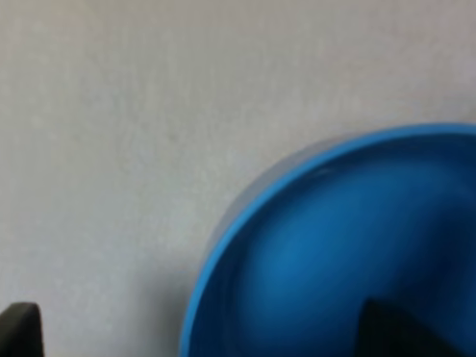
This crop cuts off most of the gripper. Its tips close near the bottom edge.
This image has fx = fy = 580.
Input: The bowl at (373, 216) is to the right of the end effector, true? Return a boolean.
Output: true
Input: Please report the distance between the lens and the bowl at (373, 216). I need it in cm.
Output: approximately 19.4 cm
